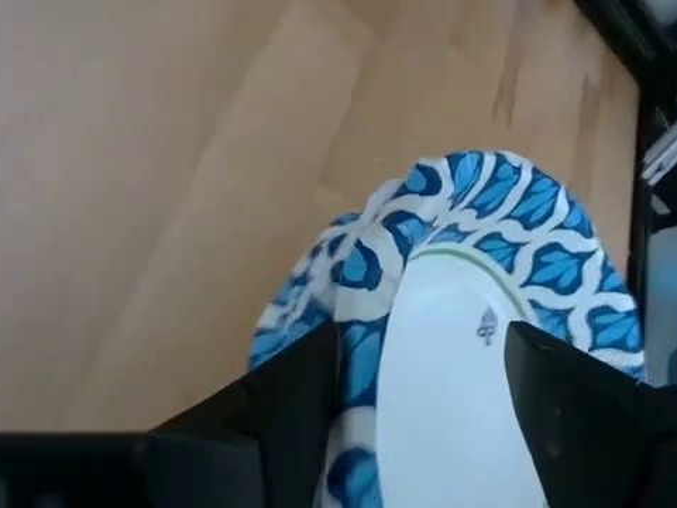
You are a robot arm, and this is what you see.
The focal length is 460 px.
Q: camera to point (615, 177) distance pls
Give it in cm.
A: 38.6 cm.
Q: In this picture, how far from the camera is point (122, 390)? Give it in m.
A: 0.161 m.
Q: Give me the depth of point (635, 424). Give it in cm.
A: 5.5 cm.
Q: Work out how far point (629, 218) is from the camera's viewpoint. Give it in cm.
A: 38.9 cm.
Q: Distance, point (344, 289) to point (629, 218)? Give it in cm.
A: 38.9 cm.
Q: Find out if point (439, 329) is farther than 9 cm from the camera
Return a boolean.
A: True
